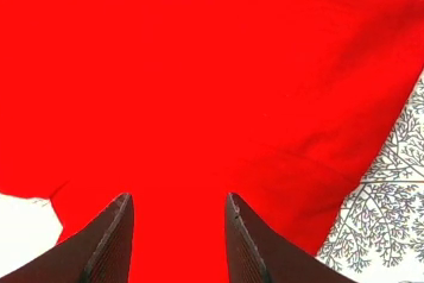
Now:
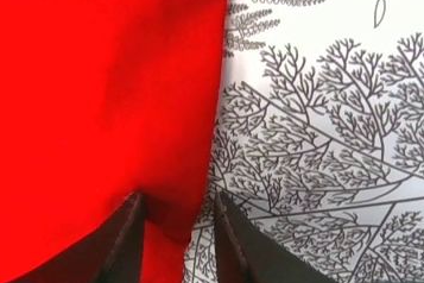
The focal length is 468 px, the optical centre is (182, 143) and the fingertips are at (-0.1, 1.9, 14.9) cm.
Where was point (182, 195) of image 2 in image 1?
[356, 156]
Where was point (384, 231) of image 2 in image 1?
out of view
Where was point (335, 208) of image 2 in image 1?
out of view
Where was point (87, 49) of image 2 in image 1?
[330, 33]
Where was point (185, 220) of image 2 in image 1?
[353, 175]
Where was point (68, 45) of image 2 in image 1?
[316, 28]
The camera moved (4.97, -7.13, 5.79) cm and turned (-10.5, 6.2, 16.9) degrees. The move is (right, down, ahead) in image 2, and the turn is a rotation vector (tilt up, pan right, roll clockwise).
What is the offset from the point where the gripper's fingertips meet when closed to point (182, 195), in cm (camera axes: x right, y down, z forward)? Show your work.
Match in image 1: (356, 156)
Lens distortion: small
Corrected for the turn = (356, 156) rotated by (10.5, -6.2, -16.9) degrees = (288, 28)
Disparity in y = 28 - 195 = -167 px
Pixels from centre = 28 - 143 = -115 px
Depth = (focal length * move down - pixels from centre * move ahead) / disparity = (468 * (-7.13) - (-115) * 5.79) / (-167) = (-3336.84 - (-665.85)) / (-167) = -2670.99 / (-167) = 16.0 cm
Right of the camera = (x - centre x) * depth / focal length = (182 - 182) * 16.0 / 468 = 0.0 cm
Down from the camera = (y - centre y) * depth / focal length = (195 - 143) * 16.0 / 468 = 1.8 cm
Offset = (right, down, depth) - fingertips = (0.0, 1.8, 16.0) - (-0.1, 1.9, 14.9) = (0.1, -0.1, 1.1) cm
Is that point where the fingertips would close? maybe
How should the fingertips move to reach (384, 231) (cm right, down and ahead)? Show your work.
Match in image 1: out of view, so can't triangulate
Depth by eye ~ 13.6 cm
Right of the camera = (x - centre x) * depth / focal length = (384 - 182) * 13.6 / 468 = 5.9 cm
Down from the camera = (y - centre y) * depth / focal length = (231 - 143) * 13.6 / 468 = 2.6 cm
Offset = (right, down, depth) - fingertips = (5.9, 2.6, 13.6) - (-0.1, 1.9, 14.9) = (6.0, 0.7, -1.3) cm
Is that point where the fingertips would close? no
